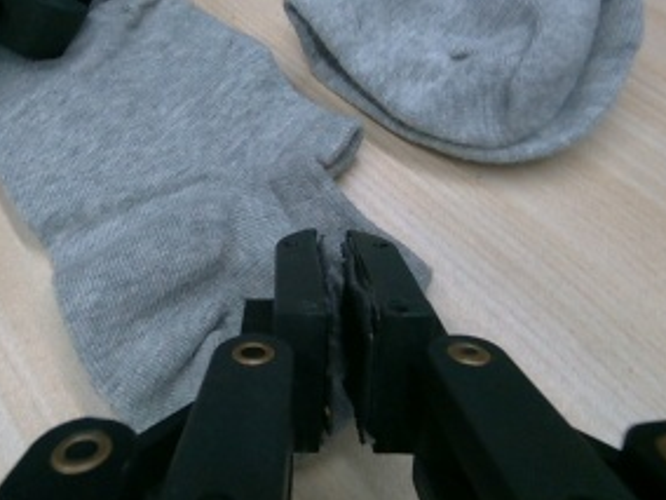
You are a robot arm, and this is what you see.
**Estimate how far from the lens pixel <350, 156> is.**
~12.9 cm

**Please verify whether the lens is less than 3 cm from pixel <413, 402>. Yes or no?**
no

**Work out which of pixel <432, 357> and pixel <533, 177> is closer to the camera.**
pixel <432, 357>

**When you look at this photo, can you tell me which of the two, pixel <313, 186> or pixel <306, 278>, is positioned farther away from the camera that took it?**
pixel <313, 186>

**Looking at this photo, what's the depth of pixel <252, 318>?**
~7.9 cm

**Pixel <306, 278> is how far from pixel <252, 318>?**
~1.1 cm

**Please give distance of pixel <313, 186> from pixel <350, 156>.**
~2.5 cm

